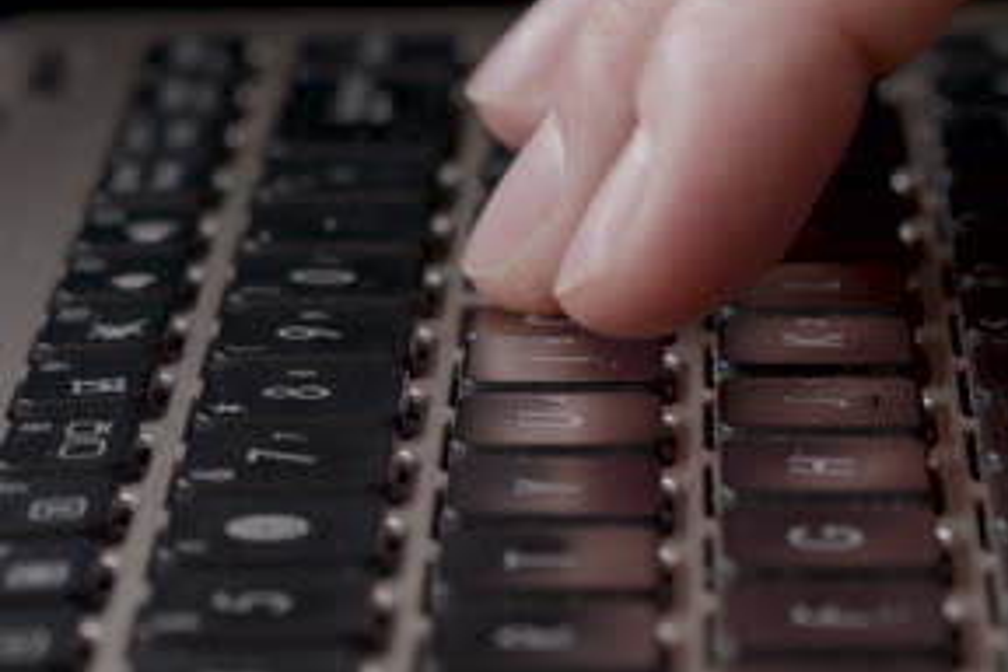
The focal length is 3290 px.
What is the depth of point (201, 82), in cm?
28.2
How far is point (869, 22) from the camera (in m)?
0.25
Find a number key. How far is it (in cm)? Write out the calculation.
Location: (306, 390)
Endpoints: (204, 390), (400, 390)
Size in pixels = 400 - 204 = 196 px
True size: about 1.4 cm
Distance from the camera = focal length * true size / size in pixels = 3290 * 1.4 / 196 = 23.5 cm
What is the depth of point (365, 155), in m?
0.27
